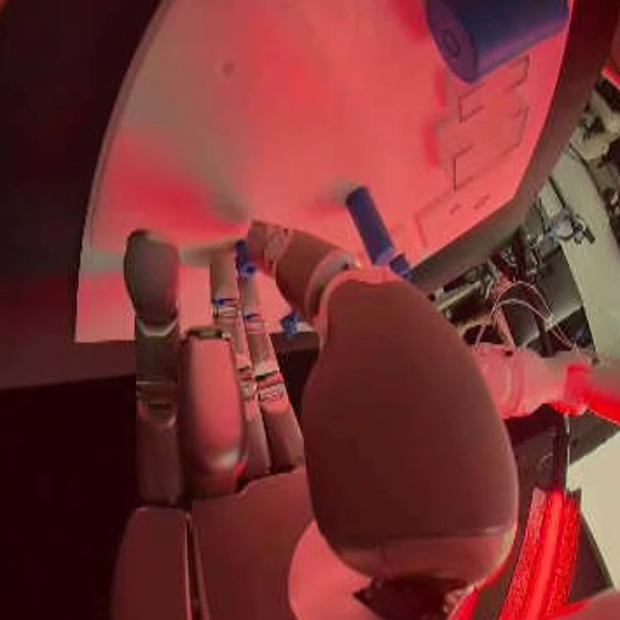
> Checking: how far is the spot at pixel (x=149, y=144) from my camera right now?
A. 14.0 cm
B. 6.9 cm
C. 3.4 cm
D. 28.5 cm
B. 6.9 cm
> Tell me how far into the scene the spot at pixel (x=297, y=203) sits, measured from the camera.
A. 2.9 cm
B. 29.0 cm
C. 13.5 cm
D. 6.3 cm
C. 13.5 cm
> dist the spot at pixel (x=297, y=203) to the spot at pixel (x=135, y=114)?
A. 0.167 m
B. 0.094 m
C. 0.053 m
B. 0.094 m
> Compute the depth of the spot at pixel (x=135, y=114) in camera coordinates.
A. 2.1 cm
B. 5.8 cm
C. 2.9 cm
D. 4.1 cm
B. 5.8 cm
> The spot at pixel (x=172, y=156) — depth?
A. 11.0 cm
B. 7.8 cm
B. 7.8 cm
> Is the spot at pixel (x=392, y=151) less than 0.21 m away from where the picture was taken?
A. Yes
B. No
A. Yes
